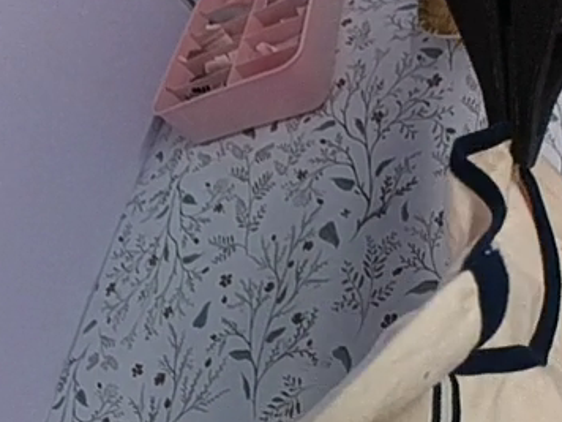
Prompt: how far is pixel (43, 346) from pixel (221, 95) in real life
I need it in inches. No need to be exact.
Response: 15 inches

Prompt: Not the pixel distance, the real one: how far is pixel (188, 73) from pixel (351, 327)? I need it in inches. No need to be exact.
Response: 18 inches

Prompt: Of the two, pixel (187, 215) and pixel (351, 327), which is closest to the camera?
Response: Pixel (351, 327)

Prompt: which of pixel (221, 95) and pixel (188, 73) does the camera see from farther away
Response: Pixel (188, 73)

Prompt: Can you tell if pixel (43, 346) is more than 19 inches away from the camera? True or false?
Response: True

